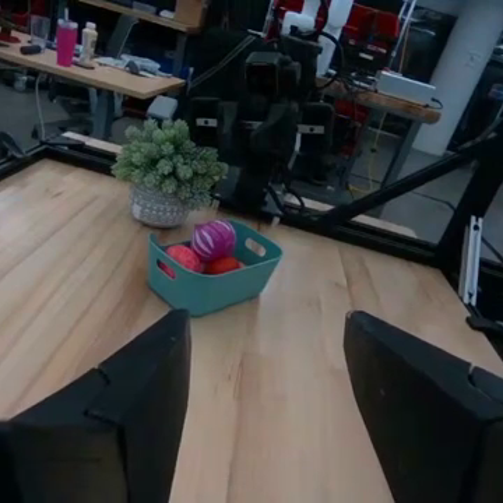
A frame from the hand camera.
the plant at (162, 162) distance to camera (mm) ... 587
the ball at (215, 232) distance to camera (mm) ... 523
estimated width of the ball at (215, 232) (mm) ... 53
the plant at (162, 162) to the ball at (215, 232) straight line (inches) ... 5
